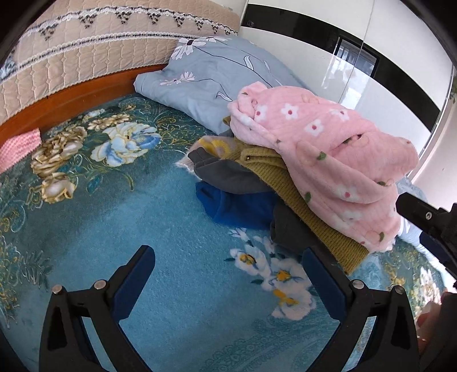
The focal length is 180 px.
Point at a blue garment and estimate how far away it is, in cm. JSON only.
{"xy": [250, 211], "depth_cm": 30.2}
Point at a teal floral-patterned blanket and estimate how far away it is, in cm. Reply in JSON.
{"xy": [226, 300], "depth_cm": 20.9}
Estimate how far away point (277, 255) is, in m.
0.276
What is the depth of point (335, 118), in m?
0.217
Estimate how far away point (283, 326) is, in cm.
19.1
